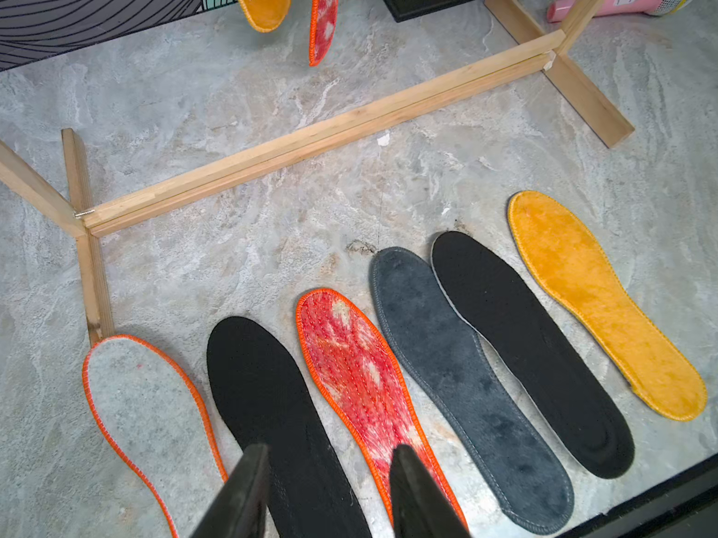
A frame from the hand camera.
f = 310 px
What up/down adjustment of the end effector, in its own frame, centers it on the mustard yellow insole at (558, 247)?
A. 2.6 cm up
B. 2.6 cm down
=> B
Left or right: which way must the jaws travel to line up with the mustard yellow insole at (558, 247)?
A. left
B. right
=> B
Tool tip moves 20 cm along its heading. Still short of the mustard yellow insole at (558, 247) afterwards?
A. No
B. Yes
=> B
